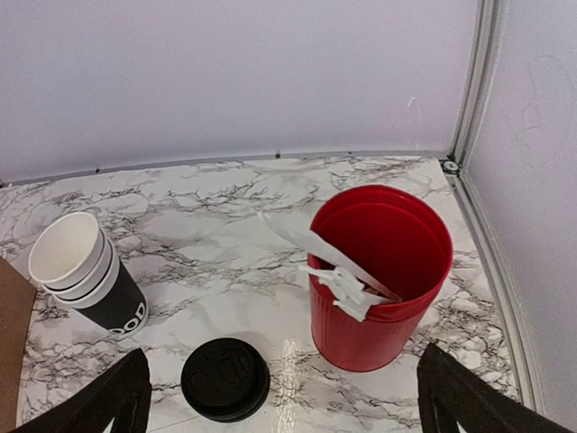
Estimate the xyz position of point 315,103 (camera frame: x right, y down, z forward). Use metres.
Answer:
(0.056, -0.183, 0.493)

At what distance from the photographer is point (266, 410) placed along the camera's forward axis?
26.2 centimetres

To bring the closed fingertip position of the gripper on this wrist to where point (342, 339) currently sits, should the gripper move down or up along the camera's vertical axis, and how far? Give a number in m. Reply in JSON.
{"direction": "down", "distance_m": 0.046}

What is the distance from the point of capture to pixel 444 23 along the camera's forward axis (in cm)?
36.6

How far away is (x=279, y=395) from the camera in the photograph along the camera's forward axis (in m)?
0.27

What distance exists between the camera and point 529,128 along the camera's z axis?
0.31 metres

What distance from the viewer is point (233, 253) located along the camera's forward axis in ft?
1.33

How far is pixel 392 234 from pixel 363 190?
0.187 feet

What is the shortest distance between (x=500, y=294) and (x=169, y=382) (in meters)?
0.41

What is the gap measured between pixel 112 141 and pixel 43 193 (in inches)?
8.71

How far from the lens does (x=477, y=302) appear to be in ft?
1.01

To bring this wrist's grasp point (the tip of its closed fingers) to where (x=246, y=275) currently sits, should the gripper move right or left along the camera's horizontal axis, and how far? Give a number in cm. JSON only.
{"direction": "left", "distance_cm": 4.4}

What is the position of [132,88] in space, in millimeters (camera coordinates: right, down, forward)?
(-266, -223, 482)

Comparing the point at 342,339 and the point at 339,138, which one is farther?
the point at 339,138

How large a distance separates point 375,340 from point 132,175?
527mm

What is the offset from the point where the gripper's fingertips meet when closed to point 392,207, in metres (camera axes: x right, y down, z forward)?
(0.093, -0.058, 0.158)

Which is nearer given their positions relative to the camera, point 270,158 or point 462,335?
point 462,335

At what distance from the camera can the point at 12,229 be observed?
0.50m

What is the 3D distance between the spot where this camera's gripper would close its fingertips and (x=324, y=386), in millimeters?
219

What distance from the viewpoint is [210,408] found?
244mm

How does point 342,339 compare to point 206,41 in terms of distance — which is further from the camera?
point 206,41

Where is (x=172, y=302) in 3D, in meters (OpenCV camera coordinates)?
(-0.134, 0.109, 0.358)

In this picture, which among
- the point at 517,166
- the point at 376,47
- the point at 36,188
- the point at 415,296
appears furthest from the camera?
the point at 36,188

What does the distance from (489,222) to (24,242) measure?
2.788 feet

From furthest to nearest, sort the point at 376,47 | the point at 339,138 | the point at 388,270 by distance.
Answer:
the point at 339,138 → the point at 376,47 → the point at 388,270

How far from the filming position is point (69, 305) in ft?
0.81

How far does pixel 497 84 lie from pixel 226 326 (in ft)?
1.70
